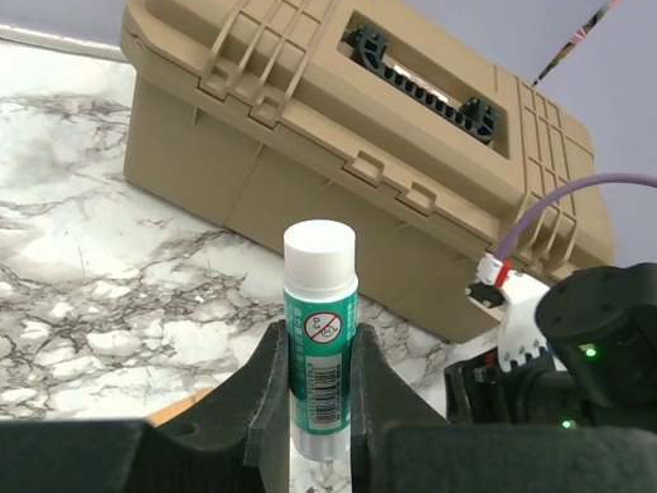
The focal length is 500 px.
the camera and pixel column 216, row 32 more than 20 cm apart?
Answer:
Yes
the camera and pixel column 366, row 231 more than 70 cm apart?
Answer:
No
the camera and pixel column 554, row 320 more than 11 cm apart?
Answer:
Yes
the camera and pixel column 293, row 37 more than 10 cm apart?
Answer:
Yes
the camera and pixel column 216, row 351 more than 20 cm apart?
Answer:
Yes
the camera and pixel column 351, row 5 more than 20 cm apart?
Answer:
Yes
